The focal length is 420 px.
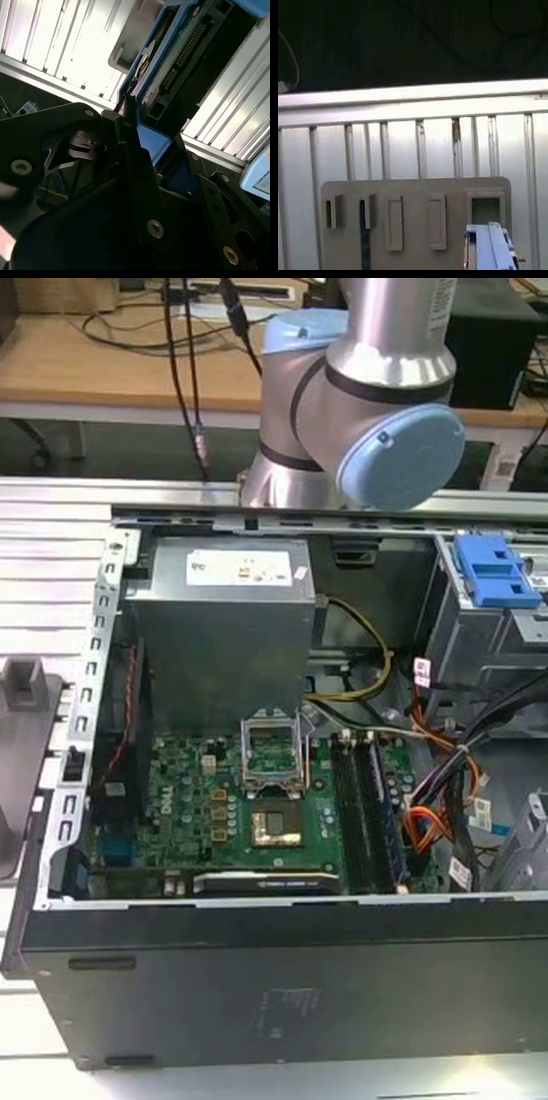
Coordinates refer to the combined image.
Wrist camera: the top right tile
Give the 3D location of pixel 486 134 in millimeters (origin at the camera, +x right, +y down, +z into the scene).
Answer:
(81, 0, 457)

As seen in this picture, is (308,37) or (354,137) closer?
(354,137)

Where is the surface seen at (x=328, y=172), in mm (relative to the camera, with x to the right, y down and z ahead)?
(-93, 43, 482)

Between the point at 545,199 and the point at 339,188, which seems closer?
the point at 545,199

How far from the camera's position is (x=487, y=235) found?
21.9 centimetres

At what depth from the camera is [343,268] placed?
1.524 ft

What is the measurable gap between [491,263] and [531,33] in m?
1.216

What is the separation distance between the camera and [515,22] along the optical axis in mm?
1287

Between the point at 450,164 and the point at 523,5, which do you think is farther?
the point at 523,5

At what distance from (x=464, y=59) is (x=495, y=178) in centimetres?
91.1

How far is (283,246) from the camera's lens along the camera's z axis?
484 mm

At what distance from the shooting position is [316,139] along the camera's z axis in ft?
1.597

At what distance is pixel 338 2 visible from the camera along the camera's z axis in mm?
1375

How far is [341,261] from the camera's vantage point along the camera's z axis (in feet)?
1.527

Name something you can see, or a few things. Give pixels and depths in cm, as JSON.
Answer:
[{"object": "tray", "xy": [414, 263], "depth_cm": 45.1}]

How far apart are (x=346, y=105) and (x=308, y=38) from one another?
0.974 meters

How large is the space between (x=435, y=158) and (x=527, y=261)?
0.153 metres

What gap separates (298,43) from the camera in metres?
1.390
